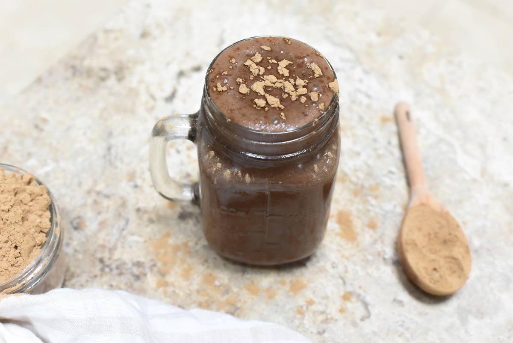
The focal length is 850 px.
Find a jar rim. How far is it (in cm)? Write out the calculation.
Position in the image: (272, 134)
Edges: (204, 93), (332, 115)
Size in pixels = sqrt((332 - 204)**2 + (115 - 93)**2) = 130 px
Physical size ~ 6.8 cm
Distance from the camera = focal length * physical size / size in pixels = 850 * 6.8 / 130 = 44.5 cm
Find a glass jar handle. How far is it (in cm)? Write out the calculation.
Position in the image: (159, 155)
Edges: (170, 200), (172, 116)
Size in pixels = sqrt((172 - 170)**2 + (200 - 116)**2) = 84 px
Physical size ~ 5.0 cm
Distance from the camera = focal length * physical size / size in pixels = 850 * 5.0 / 84 = 50.6 cm
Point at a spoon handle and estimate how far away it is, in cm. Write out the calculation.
Position in the image: (411, 150)
Edges: (400, 102), (419, 195)
Size in pixels = sqrt((419 - 400)**2 + (195 - 102)**2) = 95 px
Physical size ~ 6.5 cm
Distance from the camera = focal length * physical size / size in pixels = 850 * 6.5 / 95 = 58.2 cm
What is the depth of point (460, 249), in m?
0.535
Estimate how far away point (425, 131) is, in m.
0.603
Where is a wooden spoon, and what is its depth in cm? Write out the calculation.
Position in the image: (428, 227)
Edges: (398, 103), (446, 294)
Size in pixels = sqrt((446 - 398)**2 + (294 - 103)**2) = 197 px
Physical size ~ 12.4 cm
Distance from the camera = focal length * physical size / size in pixels = 850 * 12.4 / 197 = 53.5 cm
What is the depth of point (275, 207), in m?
0.482
